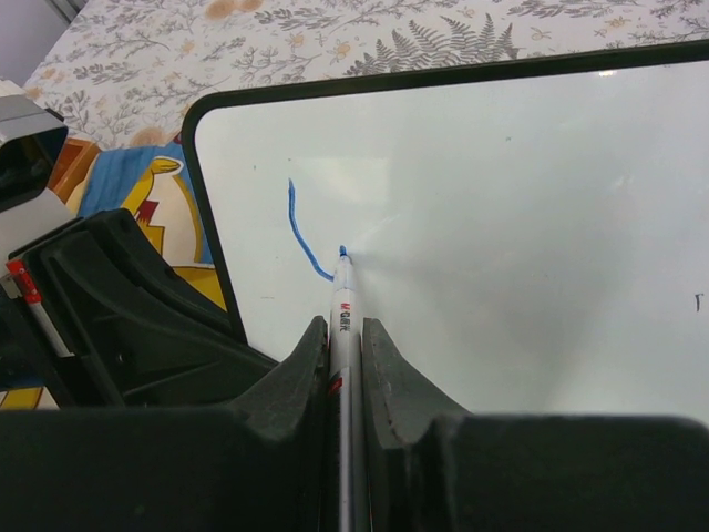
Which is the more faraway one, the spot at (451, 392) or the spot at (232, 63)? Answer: The spot at (232, 63).
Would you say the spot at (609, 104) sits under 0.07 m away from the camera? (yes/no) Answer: No.
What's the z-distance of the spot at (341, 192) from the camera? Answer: 0.182 m.
